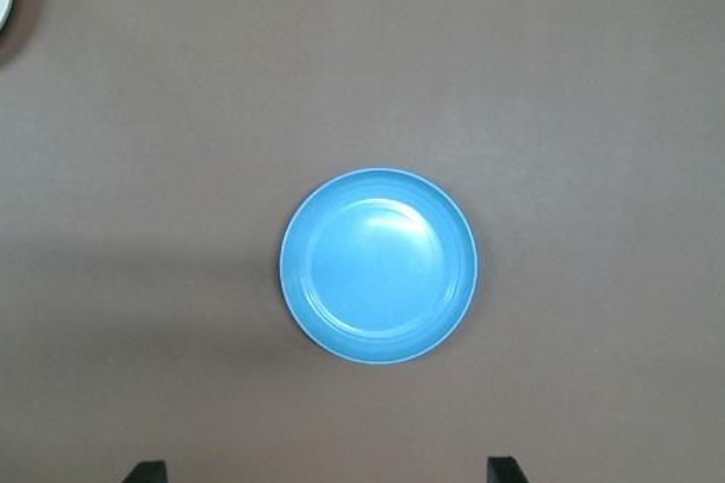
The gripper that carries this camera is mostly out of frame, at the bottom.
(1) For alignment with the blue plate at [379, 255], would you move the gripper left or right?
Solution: right
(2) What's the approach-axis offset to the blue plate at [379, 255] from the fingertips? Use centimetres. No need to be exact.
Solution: ~40 centimetres
